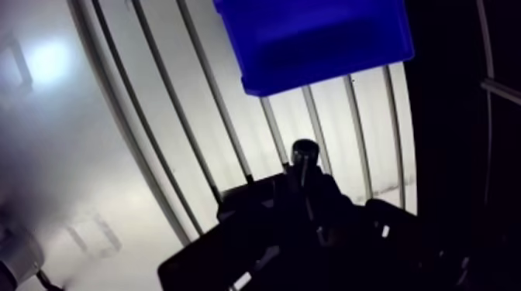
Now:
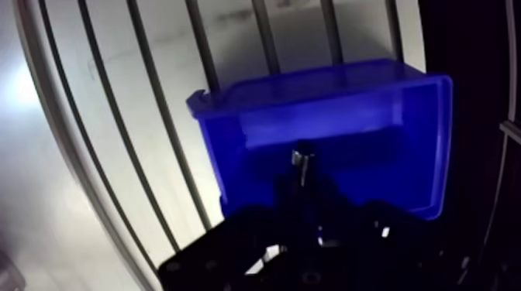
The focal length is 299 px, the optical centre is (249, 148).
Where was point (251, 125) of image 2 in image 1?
[259, 22]
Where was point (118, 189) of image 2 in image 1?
[146, 103]
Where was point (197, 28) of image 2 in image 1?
out of view
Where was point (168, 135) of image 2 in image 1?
[193, 41]
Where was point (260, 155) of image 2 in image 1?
[268, 45]
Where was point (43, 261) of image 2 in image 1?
[63, 215]
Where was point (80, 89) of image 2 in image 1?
[115, 17]
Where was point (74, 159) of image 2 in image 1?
[106, 81]
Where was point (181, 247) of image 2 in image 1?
[204, 155]
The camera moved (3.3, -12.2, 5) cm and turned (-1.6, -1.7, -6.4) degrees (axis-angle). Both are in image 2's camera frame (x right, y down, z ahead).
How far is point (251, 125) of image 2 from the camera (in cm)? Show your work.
Same point in image 1: (259, 22)
Lens distortion: too large to triangulate
Estimated depth ≈ 24.4 cm
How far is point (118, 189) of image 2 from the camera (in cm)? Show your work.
Same point in image 1: (146, 103)
Lens distortion: too large to triangulate
Estimated depth ≈ 29.7 cm
